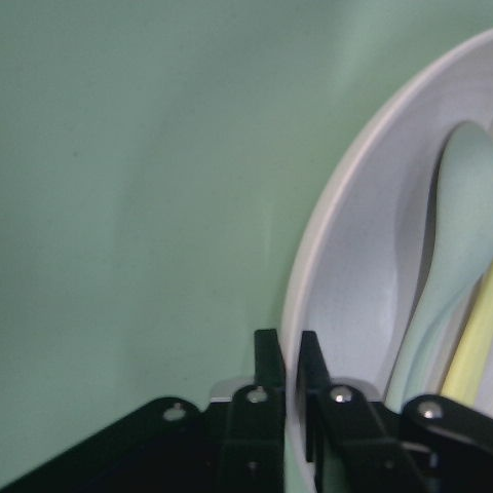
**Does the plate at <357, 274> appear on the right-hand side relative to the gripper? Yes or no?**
yes

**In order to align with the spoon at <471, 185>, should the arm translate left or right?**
right

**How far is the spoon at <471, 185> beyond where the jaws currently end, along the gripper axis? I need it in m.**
0.030 m

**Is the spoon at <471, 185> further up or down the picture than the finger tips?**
up

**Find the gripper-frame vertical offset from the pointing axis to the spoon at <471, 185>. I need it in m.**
0.056 m up

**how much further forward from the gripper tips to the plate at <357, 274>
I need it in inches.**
0.8 in

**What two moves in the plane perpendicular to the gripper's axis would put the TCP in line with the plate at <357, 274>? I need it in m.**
0.026 m right / 0.024 m up

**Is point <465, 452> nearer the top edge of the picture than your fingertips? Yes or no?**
no

